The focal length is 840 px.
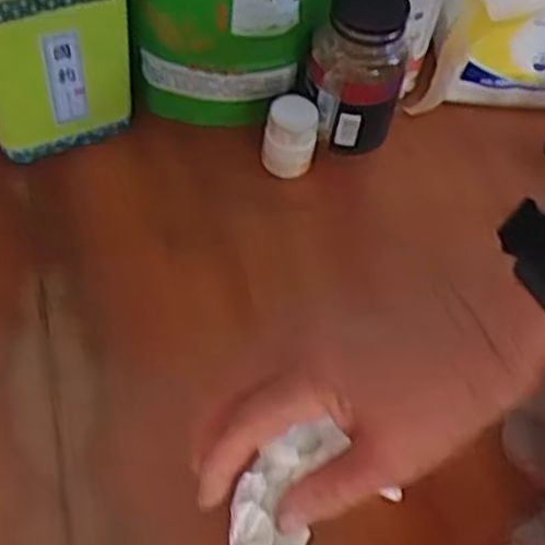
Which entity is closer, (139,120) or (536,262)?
(536,262)

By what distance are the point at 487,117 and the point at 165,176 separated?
0.241 meters

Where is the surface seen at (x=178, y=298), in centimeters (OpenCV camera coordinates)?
(-5.7, 1.6, 51.6)

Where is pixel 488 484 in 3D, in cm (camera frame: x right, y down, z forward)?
(11.6, 11.3, 45.7)

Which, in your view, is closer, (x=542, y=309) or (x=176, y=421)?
(x=542, y=309)

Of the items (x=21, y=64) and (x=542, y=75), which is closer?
(x=21, y=64)

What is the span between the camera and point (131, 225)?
52.8 cm

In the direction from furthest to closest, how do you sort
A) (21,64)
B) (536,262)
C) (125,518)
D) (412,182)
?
1. (412,182)
2. (21,64)
3. (125,518)
4. (536,262)

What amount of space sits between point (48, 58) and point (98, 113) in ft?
0.194

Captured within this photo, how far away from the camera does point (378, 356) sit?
326 mm

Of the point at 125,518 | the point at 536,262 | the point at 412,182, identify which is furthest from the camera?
the point at 412,182

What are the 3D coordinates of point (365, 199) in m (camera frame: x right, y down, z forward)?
(0.062, -0.049, 0.560)

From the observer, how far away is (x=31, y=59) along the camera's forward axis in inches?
19.44

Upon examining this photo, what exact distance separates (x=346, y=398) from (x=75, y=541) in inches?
7.24

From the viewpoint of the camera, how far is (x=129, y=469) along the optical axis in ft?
1.494

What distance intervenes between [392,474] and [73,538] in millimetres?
185

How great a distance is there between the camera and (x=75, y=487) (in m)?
0.445

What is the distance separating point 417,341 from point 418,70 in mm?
316

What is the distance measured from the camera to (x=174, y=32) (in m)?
0.525

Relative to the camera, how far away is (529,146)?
599mm

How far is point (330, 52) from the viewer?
0.575 metres

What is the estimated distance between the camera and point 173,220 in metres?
0.536

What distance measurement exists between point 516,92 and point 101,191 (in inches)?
11.87
